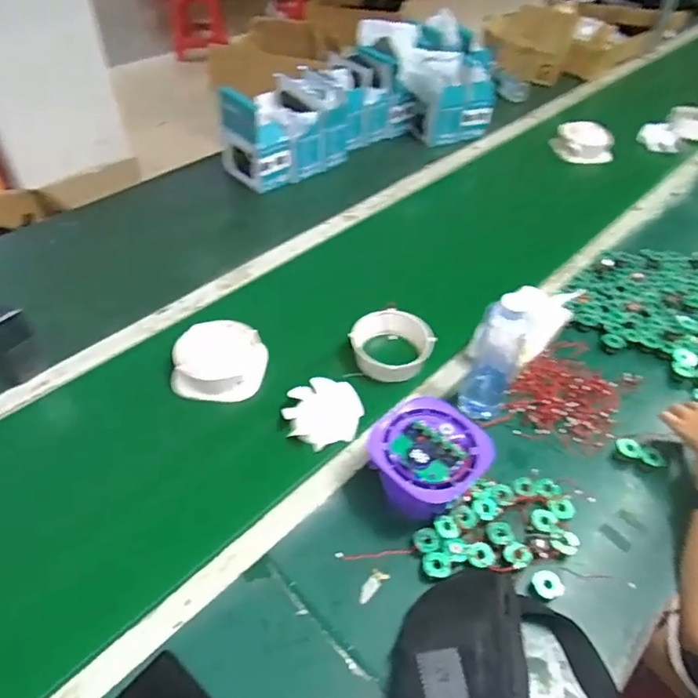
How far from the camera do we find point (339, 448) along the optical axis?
79.4cm

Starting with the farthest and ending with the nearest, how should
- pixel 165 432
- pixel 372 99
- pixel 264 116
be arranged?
pixel 372 99 → pixel 264 116 → pixel 165 432

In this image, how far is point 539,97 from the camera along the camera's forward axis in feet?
5.83

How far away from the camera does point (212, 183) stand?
129.0 cm

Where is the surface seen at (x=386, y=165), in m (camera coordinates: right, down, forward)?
(0.091, -0.450, 1.335)

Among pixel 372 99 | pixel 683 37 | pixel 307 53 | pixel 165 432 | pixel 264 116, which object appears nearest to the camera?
pixel 165 432

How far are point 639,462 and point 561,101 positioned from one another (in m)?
1.31

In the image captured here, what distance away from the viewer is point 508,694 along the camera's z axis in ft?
1.71

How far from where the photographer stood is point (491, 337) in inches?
30.46

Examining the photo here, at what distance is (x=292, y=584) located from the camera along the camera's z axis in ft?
2.17

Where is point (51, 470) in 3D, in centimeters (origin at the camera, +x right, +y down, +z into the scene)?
(-40.7, 16.6, 74.7)

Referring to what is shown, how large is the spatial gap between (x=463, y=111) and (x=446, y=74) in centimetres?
10.2

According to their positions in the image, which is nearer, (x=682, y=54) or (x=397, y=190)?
(x=397, y=190)

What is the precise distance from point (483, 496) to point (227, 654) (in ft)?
1.19

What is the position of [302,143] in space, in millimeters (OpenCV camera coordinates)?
(-101, -447, 1184)

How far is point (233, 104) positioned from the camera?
1.13m

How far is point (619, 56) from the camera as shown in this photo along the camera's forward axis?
1.78 meters

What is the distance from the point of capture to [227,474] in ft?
2.62

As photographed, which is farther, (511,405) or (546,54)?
(546,54)

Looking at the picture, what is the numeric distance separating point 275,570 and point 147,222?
866mm

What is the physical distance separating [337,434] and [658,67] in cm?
217.8

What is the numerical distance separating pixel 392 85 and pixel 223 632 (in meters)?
1.21

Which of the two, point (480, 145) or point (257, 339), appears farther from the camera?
point (480, 145)
